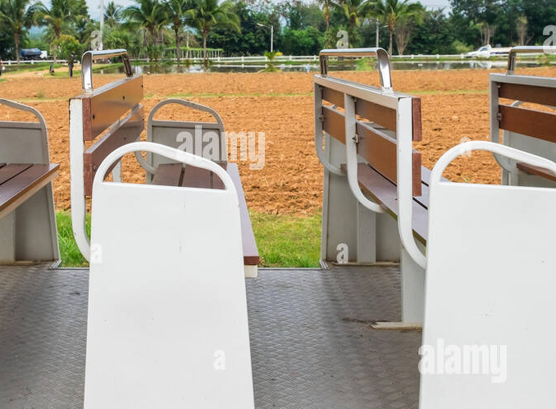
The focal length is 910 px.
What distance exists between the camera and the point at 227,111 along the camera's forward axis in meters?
17.8

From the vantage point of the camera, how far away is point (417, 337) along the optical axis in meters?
3.93

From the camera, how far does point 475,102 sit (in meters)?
18.8

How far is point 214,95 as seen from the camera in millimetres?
21493

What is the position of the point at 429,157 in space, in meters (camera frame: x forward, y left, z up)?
(12.99, -2.13, 0.66)

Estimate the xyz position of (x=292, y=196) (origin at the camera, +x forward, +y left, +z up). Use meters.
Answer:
(10.74, -0.17, 0.10)

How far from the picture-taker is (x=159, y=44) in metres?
26.1

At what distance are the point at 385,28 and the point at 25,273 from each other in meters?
21.9

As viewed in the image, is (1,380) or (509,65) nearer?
(1,380)

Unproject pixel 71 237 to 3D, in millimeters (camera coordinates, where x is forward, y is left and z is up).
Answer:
(8727, 2001, -319)

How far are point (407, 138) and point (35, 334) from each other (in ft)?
6.32

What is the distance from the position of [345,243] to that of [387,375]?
225cm

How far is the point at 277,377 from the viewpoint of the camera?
3.38 meters

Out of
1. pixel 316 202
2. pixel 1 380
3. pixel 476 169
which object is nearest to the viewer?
pixel 1 380

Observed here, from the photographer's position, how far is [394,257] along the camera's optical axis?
18.1 ft

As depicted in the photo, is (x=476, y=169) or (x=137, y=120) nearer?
(x=137, y=120)

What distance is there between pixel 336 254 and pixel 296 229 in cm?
356

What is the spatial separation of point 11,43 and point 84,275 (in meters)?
20.6

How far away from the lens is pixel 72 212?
2.78 m

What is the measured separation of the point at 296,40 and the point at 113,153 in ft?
67.2

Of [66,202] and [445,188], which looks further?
[66,202]

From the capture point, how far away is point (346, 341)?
3.88m

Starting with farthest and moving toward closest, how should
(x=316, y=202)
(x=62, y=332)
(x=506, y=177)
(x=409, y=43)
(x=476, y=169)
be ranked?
(x=409, y=43)
(x=476, y=169)
(x=316, y=202)
(x=506, y=177)
(x=62, y=332)
